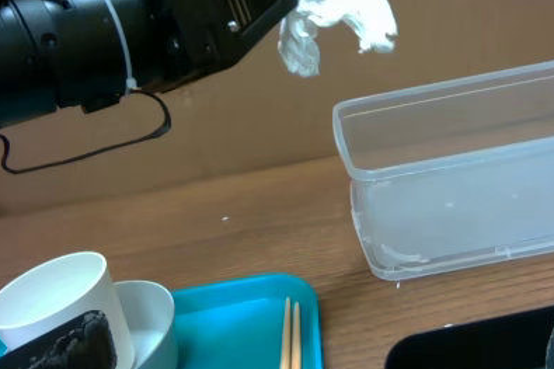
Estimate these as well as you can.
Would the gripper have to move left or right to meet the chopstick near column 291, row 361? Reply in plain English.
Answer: Relative to the gripper, the chopstick near column 291, row 361 is on the left.
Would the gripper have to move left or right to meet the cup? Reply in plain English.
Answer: Relative to the gripper, the cup is on the left.
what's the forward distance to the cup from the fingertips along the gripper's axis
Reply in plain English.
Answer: The fingertips would come level with the cup after a forward move of 0.177 metres.
